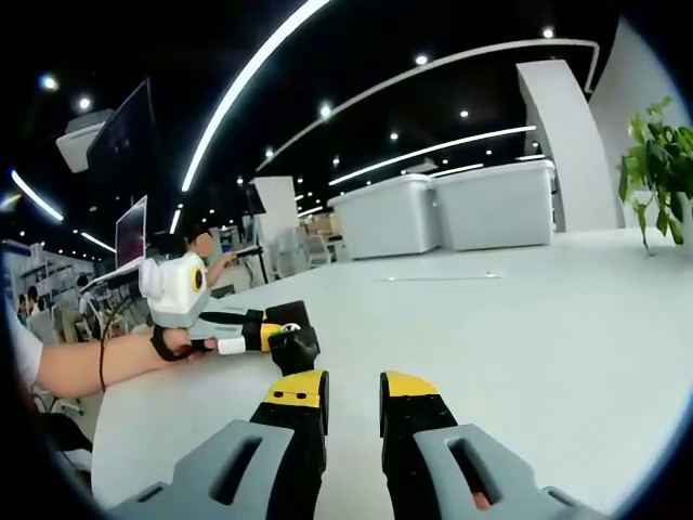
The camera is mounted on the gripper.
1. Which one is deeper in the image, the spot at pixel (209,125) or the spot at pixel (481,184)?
The spot at pixel (209,125)
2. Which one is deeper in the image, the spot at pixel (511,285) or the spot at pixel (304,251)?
The spot at pixel (304,251)
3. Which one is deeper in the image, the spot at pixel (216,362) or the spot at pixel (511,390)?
The spot at pixel (216,362)
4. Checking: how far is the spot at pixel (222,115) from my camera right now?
Approximately 197.6 centimetres
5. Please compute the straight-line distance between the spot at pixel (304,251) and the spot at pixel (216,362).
Approximately 350.7 centimetres
